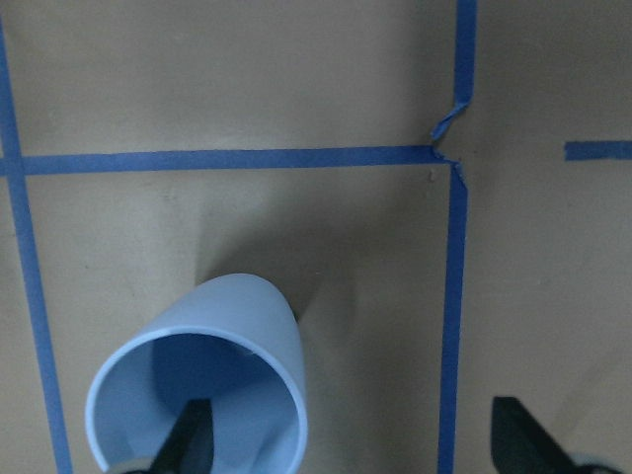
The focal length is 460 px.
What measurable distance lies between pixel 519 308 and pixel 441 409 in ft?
0.25

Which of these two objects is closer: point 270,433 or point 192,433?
point 192,433

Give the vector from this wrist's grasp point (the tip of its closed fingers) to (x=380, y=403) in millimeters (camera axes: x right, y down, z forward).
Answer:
(25, 42, 116)

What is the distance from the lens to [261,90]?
0.778 ft

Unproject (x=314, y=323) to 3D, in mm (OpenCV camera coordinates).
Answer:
(-2, 49, 265)

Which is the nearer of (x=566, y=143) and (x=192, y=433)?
(x=192, y=433)

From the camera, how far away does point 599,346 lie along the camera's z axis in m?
0.27

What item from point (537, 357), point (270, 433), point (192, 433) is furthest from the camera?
point (537, 357)

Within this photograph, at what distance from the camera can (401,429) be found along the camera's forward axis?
0.920 ft

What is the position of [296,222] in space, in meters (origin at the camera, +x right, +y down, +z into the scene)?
(-0.012, -0.009, 0.252)

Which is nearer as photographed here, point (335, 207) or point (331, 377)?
point (335, 207)

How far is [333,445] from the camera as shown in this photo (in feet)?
0.93

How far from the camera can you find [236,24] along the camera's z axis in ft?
0.76

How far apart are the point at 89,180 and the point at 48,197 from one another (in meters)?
0.03

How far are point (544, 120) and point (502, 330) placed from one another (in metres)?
0.12

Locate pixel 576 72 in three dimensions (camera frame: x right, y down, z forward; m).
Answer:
(0.133, -0.086, 0.235)

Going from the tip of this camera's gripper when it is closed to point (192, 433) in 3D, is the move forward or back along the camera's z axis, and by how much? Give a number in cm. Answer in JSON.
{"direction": "back", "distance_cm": 3.7}

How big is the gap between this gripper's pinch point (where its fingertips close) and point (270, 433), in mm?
69

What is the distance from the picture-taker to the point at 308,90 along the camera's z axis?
0.778 feet

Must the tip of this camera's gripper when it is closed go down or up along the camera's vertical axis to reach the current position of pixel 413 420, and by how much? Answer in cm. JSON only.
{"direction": "down", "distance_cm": 5.3}

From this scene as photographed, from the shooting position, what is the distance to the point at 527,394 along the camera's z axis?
0.905ft

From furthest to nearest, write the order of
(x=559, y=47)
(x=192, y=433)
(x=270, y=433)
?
(x=559, y=47) > (x=270, y=433) > (x=192, y=433)

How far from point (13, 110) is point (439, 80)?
0.22 meters

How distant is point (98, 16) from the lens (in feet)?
0.75

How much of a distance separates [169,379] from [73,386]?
9.4 cm

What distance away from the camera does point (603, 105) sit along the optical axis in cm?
23.9

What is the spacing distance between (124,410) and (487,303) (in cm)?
19.4
